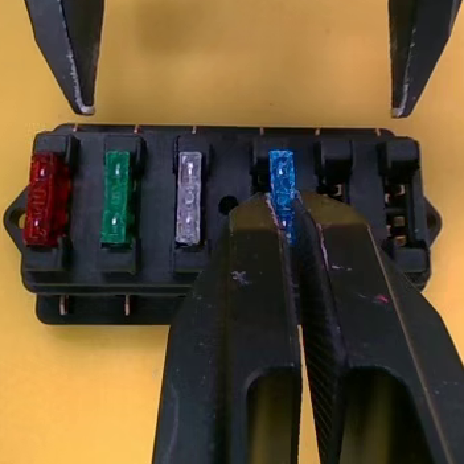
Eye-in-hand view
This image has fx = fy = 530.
- Going by the picture, should the red fuse @ (x=46, y=214) be shifted left or right to make it more off-centre?
- Left
- After turning the printed photo 360 degrees, which side of the green fuse @ (x=118, y=161) is the red fuse @ (x=46, y=214) on, left or right?
- Left
- Leave the leftmost of the two items and take the other. Which one gets taken, the green fuse @ (x=118, y=161) or the blue fuse @ (x=282, y=165)?
- The blue fuse
